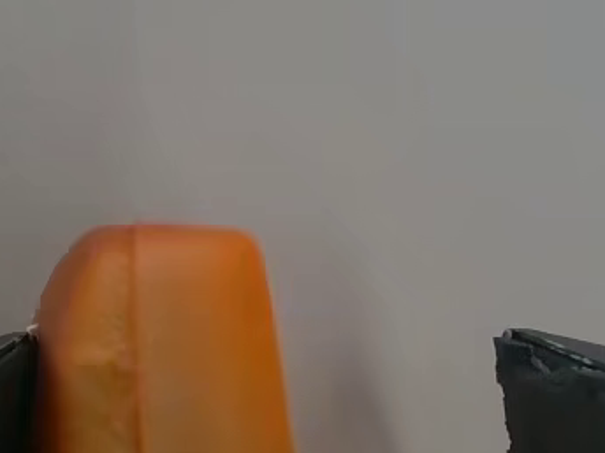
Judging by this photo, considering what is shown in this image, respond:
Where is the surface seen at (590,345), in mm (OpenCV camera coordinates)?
(35, 15, 90)

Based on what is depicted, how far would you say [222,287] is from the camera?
0.10 metres

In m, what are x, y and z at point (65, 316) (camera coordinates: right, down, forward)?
(-0.030, 0.012, 0.086)

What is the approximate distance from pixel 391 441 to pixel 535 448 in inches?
1.53

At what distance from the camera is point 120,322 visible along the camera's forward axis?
0.272 ft

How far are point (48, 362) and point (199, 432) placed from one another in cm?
2.2

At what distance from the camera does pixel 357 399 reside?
128 millimetres

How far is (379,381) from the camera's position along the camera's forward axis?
0.430ft

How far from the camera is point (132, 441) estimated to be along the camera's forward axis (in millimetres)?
75

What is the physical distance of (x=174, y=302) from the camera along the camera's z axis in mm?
87

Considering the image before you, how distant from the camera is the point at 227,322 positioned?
9.2 centimetres

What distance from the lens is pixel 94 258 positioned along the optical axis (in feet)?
0.29

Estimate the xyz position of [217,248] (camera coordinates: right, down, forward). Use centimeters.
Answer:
(-1.2, 0.3, 9.9)

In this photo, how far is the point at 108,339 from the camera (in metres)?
0.08
